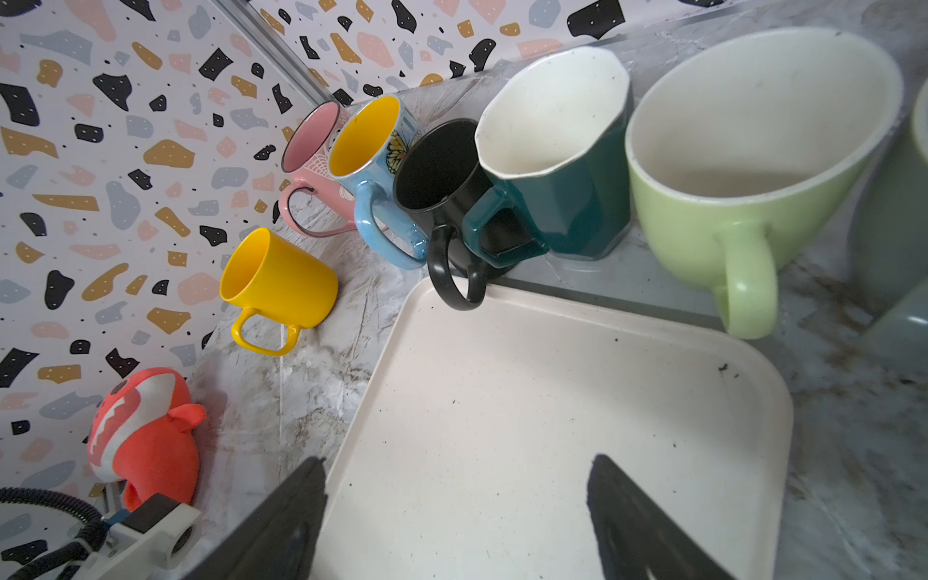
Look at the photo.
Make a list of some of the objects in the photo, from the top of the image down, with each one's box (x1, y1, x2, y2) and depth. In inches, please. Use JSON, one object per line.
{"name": "light green mug", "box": [625, 28, 903, 339], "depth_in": 6.8}
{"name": "dark teal mug", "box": [462, 47, 632, 268], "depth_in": 6.7}
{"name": "light blue mug", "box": [329, 95, 429, 270], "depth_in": 12.4}
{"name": "pink mug", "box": [279, 102, 356, 238], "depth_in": 14.4}
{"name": "black mug", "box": [394, 119, 534, 310], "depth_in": 11.0}
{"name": "yellow mug", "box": [220, 228, 338, 356], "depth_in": 12.8}
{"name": "white tray", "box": [311, 279, 792, 580], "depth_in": 9.4}
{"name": "red plush toy", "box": [88, 368, 205, 511], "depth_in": 15.1}

